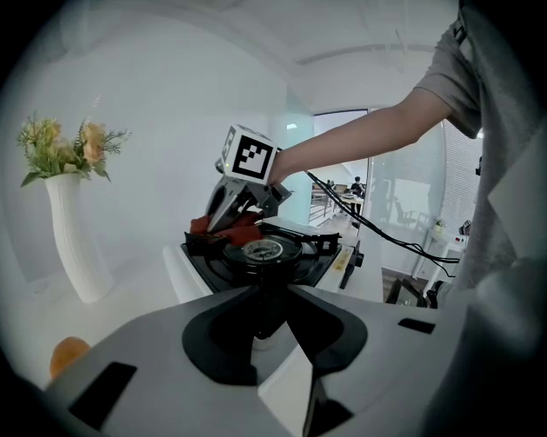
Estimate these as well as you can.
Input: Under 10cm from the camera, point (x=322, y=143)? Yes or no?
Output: no
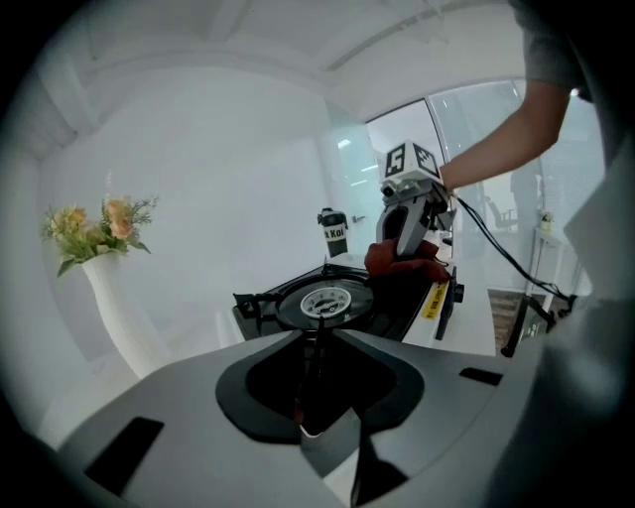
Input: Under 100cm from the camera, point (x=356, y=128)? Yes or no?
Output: no
